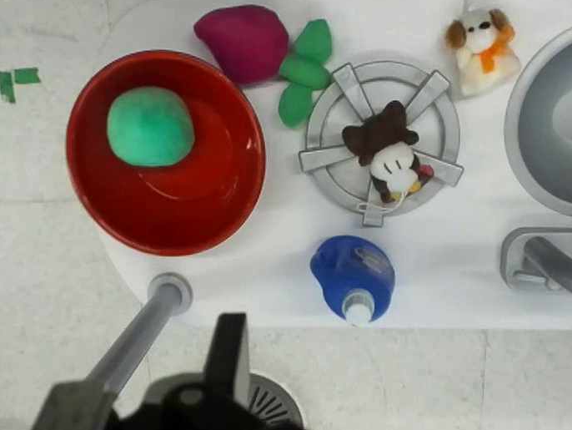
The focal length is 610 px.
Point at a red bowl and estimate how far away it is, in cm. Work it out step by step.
Pixel: (223, 194)
Edges: (165, 51), (165, 255)
Apparent size = 255 - 51 = 204 px
True size ≈ 16.4 cm
Distance = focal length × true size / apparent size = 610 × 16.4 / 204 = 49.0 cm
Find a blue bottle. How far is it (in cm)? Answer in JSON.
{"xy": [353, 270], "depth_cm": 49.9}
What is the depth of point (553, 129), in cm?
52.6
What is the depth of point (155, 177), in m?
0.548
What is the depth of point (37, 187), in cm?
108.2
